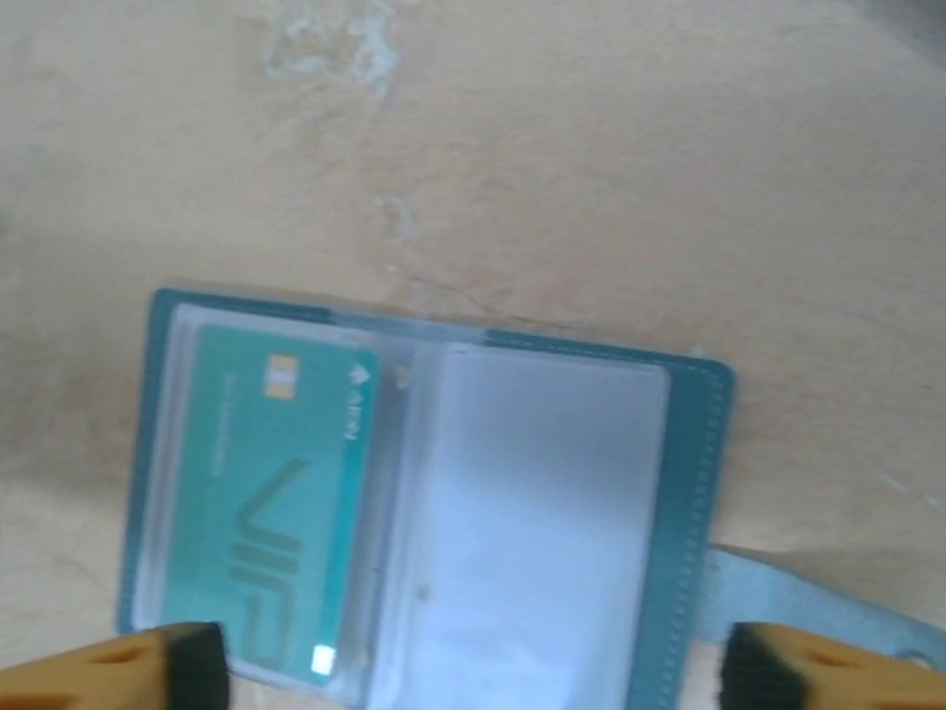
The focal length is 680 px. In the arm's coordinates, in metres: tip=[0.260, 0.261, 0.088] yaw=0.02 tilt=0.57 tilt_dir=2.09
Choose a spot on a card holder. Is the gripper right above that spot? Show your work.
Card holder: pixel (440, 526)
Where the gripper would land: (556, 565)
Gap right in the image ≈ -0.028 m
Gap up in the image ≈ 0.008 m
Image right, in the arm's axes = (cos(yaw), sin(yaw)) = (cos(0.02), sin(0.02)) = (1.000, 0.020)
Image up, in the arm's axes = (-sin(yaw), cos(yaw)) = (-0.020, 1.000)
Move = gap right × image right + gap up × image up = -0.028 × (1.000, 0.020) + 0.008 × (-0.020, 1.000) = (-0.028, 0.007) m
Goal = tip + move = (0.260, 0.261) + (-0.028, 0.007) = (0.232, 0.268) m
Length of the move = √((-0.028)² + 0.007²) = 0.029 m
Lined up (within 0.02 m)? 0.029 ≥ 0.02, so no
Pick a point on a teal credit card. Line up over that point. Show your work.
Teal credit card: pixel (278, 409)
Where the gripper would land: (556, 565)
Gap right in the image ≈ -0.070 m
Gap up in the image ≈ 0.036 m
Image right, in the arm's axes = (cos(yaw), sin(yaw)) = (cos(0.02), sin(0.02)) = (1.000, 0.020)
Image up, in the arm's axes = (-sin(yaw), cos(yaw)) = (-0.020, 1.000)
Move = gap right × image right + gap up × image up = -0.070 × (1.000, 0.020) + 0.036 × (-0.020, 1.000) = (-0.071, 0.035) m
Goal = tip + move = (0.260, 0.261) + (-0.071, 0.035) = (0.189, 0.296) m
Length of the move = √((-0.071)² + 0.035²) = 0.079 m
Lined up to begin with (within 0.02 m)? 0.079 ≥ 0.02, so no
